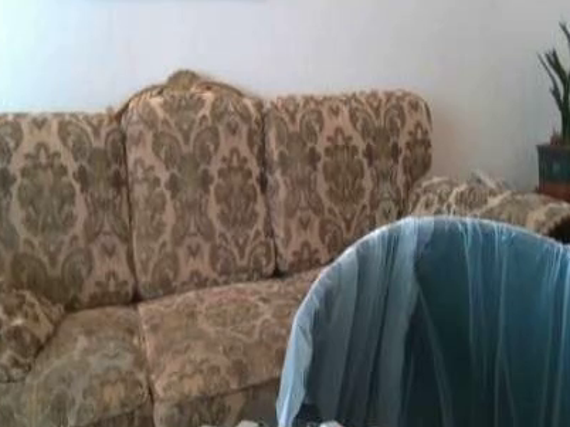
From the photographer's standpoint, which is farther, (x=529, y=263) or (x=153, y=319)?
(x=153, y=319)

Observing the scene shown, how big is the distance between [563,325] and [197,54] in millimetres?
1848

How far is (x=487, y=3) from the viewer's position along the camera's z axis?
246.1cm

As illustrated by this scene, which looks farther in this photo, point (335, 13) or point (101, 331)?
point (335, 13)

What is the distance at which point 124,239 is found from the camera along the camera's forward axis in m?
1.613

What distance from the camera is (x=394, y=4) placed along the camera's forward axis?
7.464 ft

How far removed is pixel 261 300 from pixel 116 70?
939mm

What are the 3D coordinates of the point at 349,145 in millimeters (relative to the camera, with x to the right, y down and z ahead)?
(255, -204, 1898)

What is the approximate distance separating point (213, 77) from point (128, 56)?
354 millimetres

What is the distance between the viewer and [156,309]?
152.5cm

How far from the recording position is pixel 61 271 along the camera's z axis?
151.4 centimetres

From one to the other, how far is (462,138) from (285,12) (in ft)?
3.543

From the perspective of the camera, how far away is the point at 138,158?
1.656 meters

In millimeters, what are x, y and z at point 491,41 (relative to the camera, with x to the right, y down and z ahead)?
(1057, -658, 2494)

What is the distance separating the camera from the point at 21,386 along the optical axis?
1.075 m

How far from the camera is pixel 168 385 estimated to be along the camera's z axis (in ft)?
3.719

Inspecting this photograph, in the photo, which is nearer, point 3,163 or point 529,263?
point 529,263
